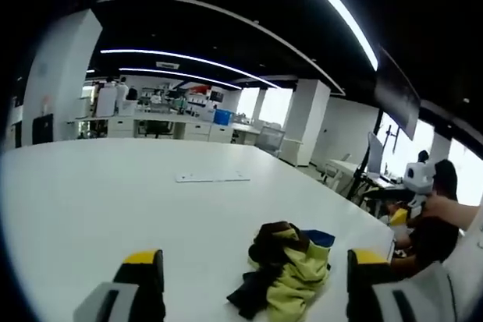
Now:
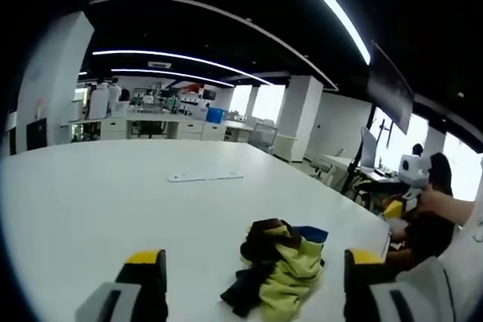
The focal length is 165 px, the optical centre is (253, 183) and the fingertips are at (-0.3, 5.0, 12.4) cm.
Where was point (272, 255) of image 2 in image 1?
[280, 258]
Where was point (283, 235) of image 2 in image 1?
[291, 238]
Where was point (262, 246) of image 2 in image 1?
[270, 249]
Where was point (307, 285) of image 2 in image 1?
[313, 289]
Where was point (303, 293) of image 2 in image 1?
[309, 297]
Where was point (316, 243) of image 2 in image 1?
[323, 247]
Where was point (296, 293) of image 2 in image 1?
[302, 296]
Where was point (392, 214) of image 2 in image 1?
[398, 221]
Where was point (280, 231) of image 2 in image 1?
[289, 234]
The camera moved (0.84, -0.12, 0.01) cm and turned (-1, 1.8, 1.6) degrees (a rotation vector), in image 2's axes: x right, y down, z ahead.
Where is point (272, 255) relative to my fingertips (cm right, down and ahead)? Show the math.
In image 1: (280, 258)
Lens distortion: small
With the camera's turn undone = (280, 258) rotated by (1, -1.8, -1.6) degrees = (277, 254)
Shift in x = 277 - 272 = 5 px, too small to triangulate
Depth ~ 24.5 cm
Right of the camera ~ 3.1 cm
Down from the camera ~ 11.6 cm
Offset = (right, down, depth) - fingertips = (3.1, 11.6, 24.5) - (-0.3, 5.0, 12.4) = (3.4, 6.6, 12.1) cm
Between the fingers? no
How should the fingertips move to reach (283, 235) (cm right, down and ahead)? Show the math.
In image 1: (291, 238)
Lens distortion: small
With the camera's turn undone = (291, 238) rotated by (1, -1.8, -1.6) degrees = (287, 233)
Shift in x = 287 - 283 = 4 px, too small to triangulate
Depth ~ 25.6 cm
Right of the camera ~ 4.9 cm
Down from the camera ~ 8.6 cm
Offset = (right, down, depth) - fingertips = (4.9, 8.6, 25.6) - (-0.3, 5.0, 12.4) = (5.2, 3.6, 13.2) cm
Between the fingers? no
